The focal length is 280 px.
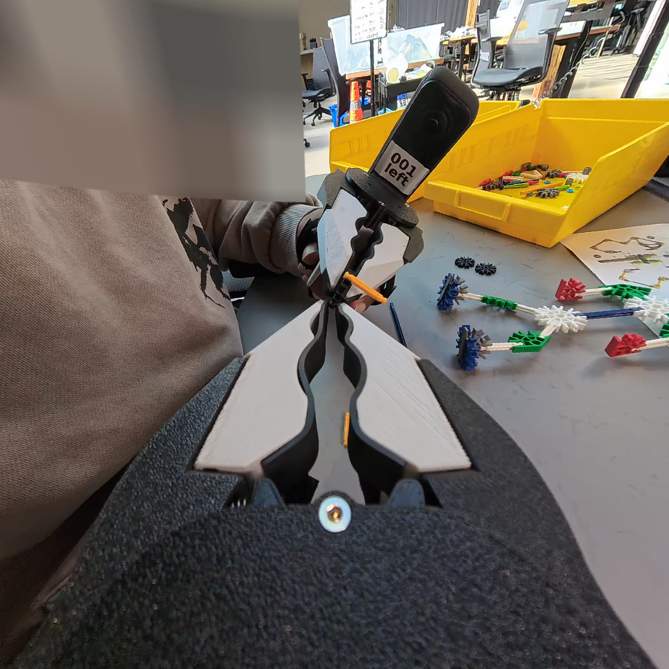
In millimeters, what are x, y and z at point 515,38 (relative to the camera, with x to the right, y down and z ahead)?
(1745, -2862, 2711)

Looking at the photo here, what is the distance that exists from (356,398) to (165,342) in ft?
0.637

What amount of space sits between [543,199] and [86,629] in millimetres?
593

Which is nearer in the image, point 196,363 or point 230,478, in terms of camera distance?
point 230,478

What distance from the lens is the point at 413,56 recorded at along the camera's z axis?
213.0 cm

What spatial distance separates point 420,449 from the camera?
68mm

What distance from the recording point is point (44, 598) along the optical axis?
0.536 ft

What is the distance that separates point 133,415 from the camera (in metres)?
0.191

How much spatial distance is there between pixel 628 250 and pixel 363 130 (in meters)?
0.499

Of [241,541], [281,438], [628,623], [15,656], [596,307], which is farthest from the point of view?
[596,307]

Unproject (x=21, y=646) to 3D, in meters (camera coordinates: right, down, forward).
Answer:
(-0.184, 0.183, 0.165)

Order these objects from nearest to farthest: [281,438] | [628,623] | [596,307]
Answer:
[281,438], [628,623], [596,307]

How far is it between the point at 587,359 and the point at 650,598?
0.157 meters

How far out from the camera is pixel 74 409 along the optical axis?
6.58 inches

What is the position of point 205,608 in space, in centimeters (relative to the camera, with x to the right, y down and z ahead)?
(-1.9, 4.0, 4.1)

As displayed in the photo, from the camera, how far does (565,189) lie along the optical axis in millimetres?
447

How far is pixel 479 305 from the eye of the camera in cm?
29.8

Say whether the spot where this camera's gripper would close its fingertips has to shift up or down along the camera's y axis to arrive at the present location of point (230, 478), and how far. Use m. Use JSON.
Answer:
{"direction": "down", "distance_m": 0.046}

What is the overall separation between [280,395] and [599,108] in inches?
26.59

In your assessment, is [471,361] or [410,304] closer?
[471,361]

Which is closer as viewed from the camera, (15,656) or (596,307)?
(15,656)

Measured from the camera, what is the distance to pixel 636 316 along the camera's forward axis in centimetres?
24.3

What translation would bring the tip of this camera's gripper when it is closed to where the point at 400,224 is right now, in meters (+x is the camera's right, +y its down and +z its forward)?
(0.054, -0.075, 0.075)

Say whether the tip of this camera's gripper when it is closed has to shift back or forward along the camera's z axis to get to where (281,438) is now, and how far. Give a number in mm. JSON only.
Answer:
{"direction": "back", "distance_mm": 83}

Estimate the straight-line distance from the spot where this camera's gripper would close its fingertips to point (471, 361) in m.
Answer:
0.134

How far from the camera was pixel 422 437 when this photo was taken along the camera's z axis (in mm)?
70
